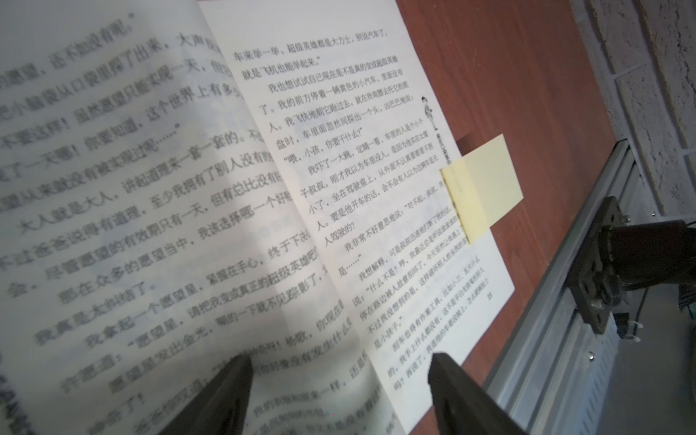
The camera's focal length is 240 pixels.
how much left or right till im lined up with the page at (163, 270)
Report lengths in cm. Round it. Just the number. Positive means right.
=> -7
How far ahead, along the approach direction, is the page at (163, 270) from the gripper fingers, in cm? Round it. Just the number.
=> 1
Is moving up or moving down in the wrist cam view what aims the gripper at the page at (163, 270)?
=> up
